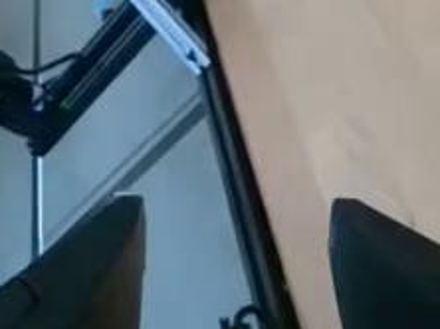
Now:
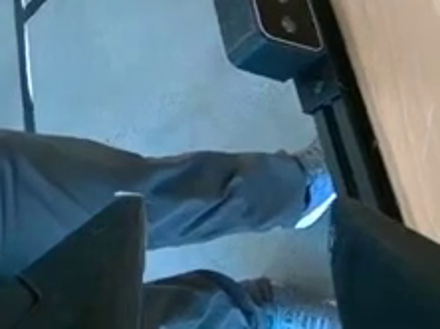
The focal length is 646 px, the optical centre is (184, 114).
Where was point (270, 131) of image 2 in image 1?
out of view
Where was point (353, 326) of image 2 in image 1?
on the gripper
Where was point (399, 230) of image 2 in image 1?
on the gripper
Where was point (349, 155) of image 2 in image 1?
out of view
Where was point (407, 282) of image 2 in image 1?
on the gripper
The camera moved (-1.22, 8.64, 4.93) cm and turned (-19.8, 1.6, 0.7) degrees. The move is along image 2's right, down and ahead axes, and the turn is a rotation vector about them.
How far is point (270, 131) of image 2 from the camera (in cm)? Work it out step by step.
Same point in image 1: out of view, so can't triangulate
Depth by eye ≈ 144.4 cm
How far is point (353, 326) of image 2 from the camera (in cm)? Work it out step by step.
Same point in image 1: it moves with the camera, so can't triangulate
Depth by eye ≈ 9.4 cm
